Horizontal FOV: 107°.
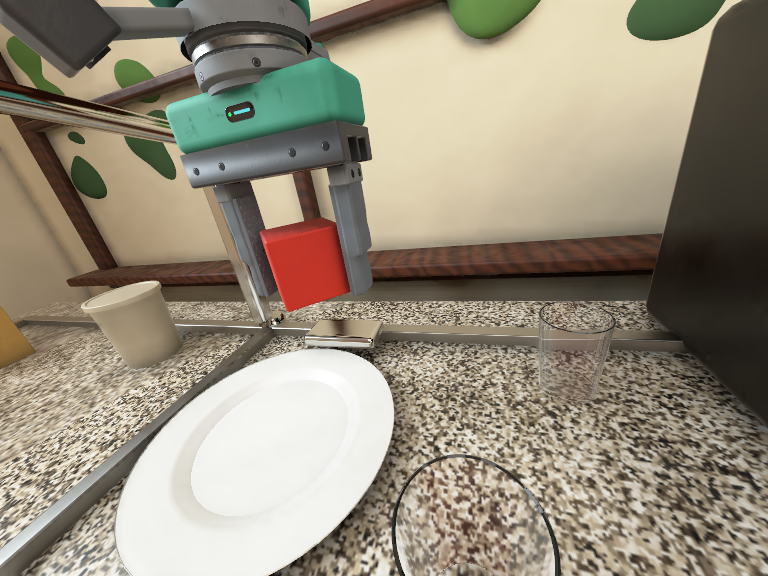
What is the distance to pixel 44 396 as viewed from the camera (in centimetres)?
47.4

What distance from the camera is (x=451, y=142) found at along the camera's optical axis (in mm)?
602

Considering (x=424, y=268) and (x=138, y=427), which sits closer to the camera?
(x=138, y=427)

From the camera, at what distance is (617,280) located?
0.62 metres

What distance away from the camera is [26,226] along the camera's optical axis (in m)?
1.04

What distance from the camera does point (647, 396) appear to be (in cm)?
30.6

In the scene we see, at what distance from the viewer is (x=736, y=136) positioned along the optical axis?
27.1 cm

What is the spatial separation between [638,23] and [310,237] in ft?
2.15

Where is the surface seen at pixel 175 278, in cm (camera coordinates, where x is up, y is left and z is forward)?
(2.8, 61.4, 84.3)

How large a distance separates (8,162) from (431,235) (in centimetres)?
149.6

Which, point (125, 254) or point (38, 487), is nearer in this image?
point (38, 487)

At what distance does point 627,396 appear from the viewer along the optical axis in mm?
309

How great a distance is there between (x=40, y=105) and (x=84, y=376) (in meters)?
0.47

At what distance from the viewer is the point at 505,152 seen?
0.58 m

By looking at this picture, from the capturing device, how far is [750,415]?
10.66 inches

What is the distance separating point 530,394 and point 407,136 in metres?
0.55

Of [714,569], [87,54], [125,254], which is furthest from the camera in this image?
[125,254]

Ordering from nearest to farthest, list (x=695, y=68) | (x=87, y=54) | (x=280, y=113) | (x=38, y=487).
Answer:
(x=87, y=54) < (x=280, y=113) < (x=38, y=487) < (x=695, y=68)

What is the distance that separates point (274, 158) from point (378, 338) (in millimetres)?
317

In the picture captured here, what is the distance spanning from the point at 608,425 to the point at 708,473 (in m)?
0.07

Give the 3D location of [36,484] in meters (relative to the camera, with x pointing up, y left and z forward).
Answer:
(-0.219, 0.387, 0.319)

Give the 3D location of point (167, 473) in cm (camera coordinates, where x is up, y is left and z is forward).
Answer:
(-18.8, 21.9, 28.9)
